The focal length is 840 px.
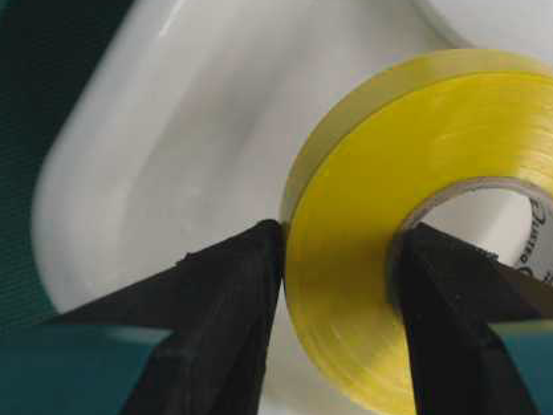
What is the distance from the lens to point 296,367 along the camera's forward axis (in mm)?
201

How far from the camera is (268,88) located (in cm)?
20.1

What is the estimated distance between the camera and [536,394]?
8.2 centimetres

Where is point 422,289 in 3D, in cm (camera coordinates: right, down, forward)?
(2.1, 1.2, 12.1)

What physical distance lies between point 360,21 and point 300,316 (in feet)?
0.271

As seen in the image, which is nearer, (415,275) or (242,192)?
(415,275)

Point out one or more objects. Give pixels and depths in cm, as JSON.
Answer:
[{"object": "yellow tape", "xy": [488, 167], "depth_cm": 13.5}]

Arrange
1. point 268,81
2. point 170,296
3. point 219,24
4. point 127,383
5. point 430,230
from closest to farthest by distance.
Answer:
1. point 127,383
2. point 170,296
3. point 430,230
4. point 219,24
5. point 268,81

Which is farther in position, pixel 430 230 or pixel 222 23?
pixel 222 23

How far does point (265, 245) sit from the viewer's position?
138mm

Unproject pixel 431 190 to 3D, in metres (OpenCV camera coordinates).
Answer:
(0.025, -0.003, 0.138)

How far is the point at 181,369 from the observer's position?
0.090 meters

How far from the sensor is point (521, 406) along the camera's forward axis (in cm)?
8.1

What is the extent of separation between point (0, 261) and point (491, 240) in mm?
121

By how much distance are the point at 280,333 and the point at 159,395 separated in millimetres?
119

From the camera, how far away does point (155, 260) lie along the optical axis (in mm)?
204

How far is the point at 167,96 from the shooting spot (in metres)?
0.176
